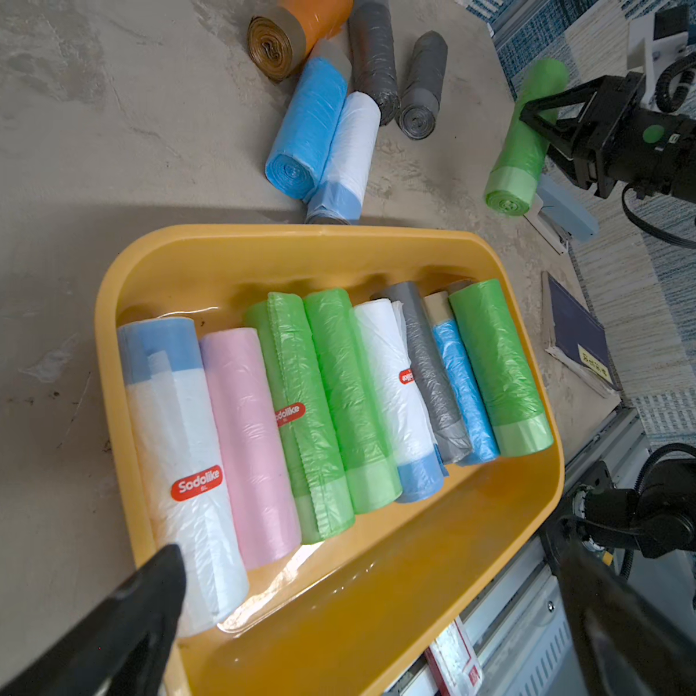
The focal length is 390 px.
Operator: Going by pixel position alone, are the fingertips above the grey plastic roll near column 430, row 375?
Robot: No.
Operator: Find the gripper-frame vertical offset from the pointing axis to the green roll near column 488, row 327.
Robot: 5.9 cm down.
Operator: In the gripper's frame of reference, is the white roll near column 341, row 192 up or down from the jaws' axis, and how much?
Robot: 4.3 cm up.
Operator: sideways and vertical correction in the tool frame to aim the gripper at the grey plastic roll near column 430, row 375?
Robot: 4.6 cm to the right, then 8.5 cm down.
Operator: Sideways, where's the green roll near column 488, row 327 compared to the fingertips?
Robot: 10.0 cm to the right.
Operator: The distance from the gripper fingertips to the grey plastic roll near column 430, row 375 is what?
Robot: 23.6 cm.
